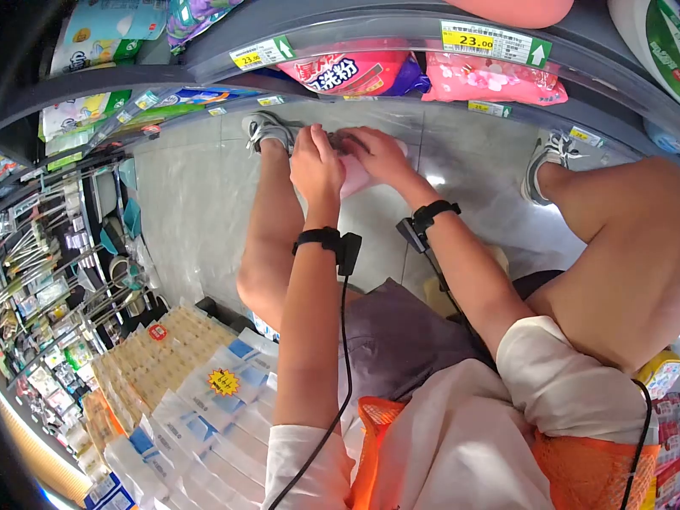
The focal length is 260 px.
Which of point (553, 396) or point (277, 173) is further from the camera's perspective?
point (277, 173)

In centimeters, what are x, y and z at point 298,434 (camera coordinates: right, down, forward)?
(-5.0, 19.3, 23.2)

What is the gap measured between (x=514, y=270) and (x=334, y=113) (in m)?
0.668

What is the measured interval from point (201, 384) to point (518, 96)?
1202 millimetres

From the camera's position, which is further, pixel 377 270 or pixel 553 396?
pixel 377 270

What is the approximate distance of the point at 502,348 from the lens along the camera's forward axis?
260 millimetres

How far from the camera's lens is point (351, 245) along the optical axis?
420 millimetres

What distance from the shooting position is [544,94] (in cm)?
29.8

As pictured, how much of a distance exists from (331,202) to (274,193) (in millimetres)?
232

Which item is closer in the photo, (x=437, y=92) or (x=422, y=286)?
(x=437, y=92)

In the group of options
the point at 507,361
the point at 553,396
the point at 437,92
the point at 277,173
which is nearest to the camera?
the point at 553,396

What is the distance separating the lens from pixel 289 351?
0.987 ft

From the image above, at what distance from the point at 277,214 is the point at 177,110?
1.960 ft

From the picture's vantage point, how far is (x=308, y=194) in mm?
409

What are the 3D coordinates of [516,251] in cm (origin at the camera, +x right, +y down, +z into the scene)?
(45.1, -1.0, 56.4)

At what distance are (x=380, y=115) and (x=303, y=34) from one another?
1.570ft

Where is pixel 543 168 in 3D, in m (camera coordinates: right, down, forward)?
(0.418, -0.182, 0.399)

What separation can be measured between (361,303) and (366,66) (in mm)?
434

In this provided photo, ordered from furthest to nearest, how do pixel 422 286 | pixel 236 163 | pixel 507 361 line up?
pixel 236 163 → pixel 422 286 → pixel 507 361

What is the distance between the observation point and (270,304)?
441mm

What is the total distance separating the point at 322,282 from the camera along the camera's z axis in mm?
344

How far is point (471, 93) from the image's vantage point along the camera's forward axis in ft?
1.227

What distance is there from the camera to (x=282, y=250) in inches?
18.82
